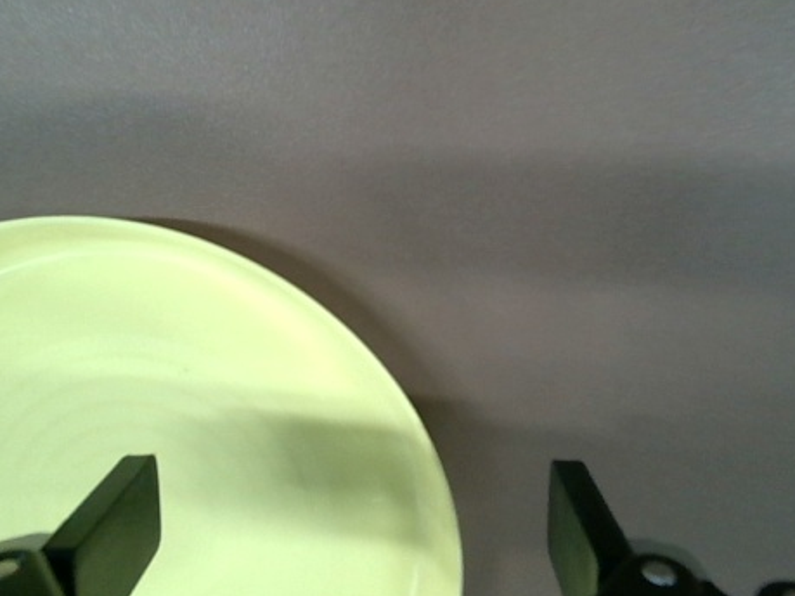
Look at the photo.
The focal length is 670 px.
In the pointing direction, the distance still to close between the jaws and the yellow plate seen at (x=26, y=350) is 1.5 cm.
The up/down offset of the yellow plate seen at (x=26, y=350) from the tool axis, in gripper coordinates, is 2.7 cm up.
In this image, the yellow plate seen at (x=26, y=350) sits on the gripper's left.
